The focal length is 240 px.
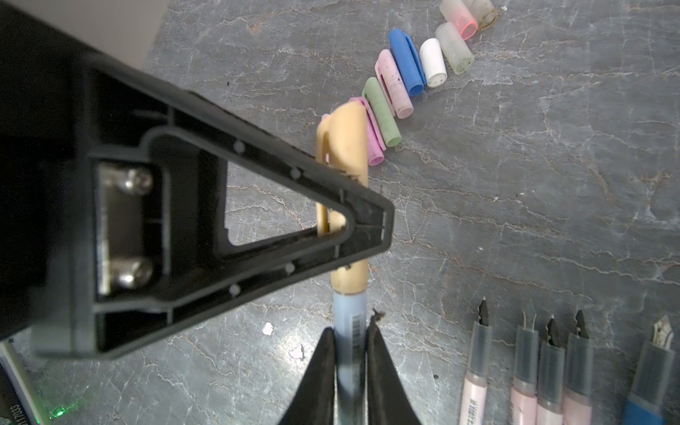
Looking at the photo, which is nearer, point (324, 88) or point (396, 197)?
point (396, 197)

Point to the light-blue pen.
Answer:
(349, 312)

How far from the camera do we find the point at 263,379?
188mm

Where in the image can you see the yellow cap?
(345, 143)

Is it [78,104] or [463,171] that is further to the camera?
[463,171]

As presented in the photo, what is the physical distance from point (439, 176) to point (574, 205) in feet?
0.28

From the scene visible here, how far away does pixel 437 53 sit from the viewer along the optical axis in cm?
18.4

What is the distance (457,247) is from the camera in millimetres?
168

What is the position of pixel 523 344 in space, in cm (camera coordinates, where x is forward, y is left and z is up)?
(14.2, -10.5, -7.7)

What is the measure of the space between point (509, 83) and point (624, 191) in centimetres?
9.8

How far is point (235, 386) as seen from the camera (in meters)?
0.19

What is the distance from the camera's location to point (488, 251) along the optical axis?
16.2 cm

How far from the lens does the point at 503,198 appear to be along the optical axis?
166 mm

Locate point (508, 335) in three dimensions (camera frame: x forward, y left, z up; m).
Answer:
(0.150, -0.102, -0.076)

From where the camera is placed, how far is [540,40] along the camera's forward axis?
7.13 inches

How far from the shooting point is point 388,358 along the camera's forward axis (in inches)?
3.08

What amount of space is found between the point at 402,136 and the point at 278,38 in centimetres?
18.2

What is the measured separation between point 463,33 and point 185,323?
241mm

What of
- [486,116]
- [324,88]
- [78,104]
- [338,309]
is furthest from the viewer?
[324,88]
